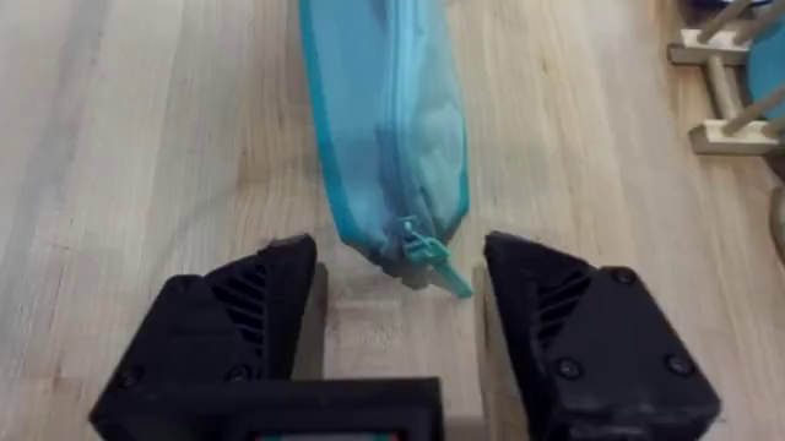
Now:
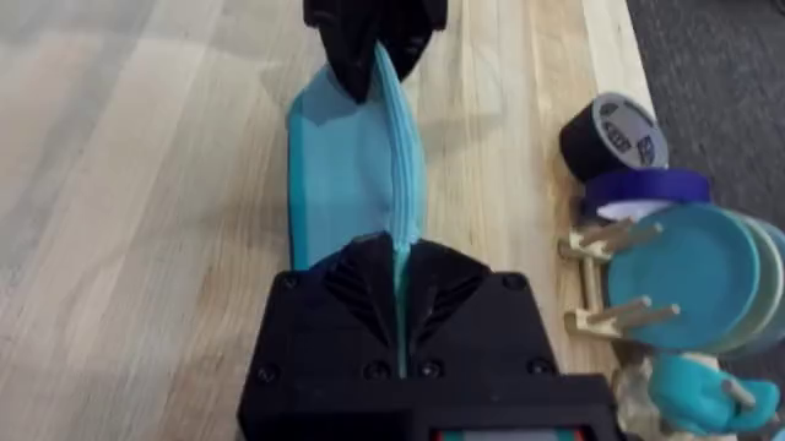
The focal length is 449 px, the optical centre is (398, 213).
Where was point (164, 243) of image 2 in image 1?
[193, 134]
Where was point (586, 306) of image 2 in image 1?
[719, 114]
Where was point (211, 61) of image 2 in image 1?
out of view
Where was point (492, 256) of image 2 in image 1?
[577, 81]
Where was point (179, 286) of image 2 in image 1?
[216, 174]
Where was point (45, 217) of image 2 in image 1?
[75, 131]
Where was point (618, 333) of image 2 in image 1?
[774, 140]
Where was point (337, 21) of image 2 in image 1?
out of view
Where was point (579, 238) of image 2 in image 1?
[696, 33]
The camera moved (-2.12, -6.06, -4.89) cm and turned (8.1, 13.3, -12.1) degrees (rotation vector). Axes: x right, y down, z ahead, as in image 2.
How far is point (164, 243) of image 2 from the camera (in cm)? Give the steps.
In image 1: (193, 134)
Lens distortion: small
With the camera's turn undone = (193, 134) rotated by (-8.1, -13.3, 12.1) degrees = (75, 134)
Shift in y = 134 − 243 = -109 px
Pixels from centre = 134 − 213 = -79 px
Depth = (focal length × move down − pixels from centre × move ahead) / shift = (449 × (-6.06) − (-79) × (-4.89)) / (-109) = (-2720.94 − 386.31) / (-109) = -3107.25 / (-109) = 28.5 cm
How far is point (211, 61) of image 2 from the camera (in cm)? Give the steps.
In image 1: out of view, so can't triangulate
Estimated depth ≈ 35.5 cm
